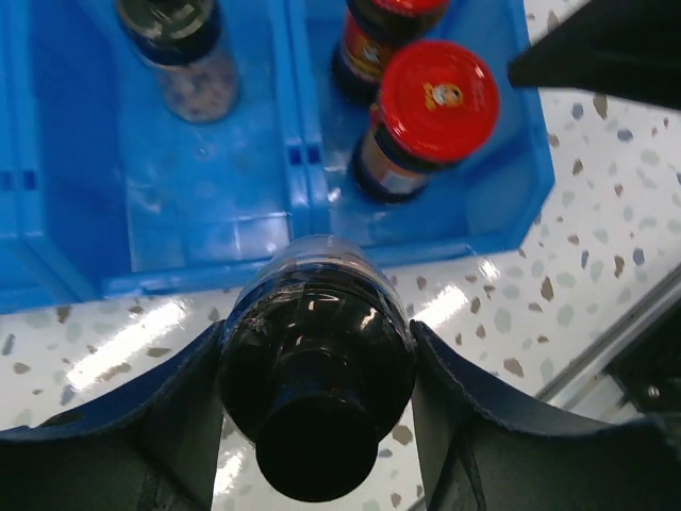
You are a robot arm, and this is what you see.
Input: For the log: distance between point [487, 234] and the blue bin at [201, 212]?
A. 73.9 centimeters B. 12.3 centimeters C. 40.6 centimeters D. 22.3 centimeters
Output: D
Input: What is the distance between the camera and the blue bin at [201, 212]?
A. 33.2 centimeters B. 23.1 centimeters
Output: A
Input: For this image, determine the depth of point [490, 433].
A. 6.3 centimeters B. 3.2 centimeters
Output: A
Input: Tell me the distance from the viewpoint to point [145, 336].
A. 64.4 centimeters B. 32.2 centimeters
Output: B
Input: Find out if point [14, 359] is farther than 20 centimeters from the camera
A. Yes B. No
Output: A
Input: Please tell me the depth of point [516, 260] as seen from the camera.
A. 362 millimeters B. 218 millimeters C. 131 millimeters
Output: A
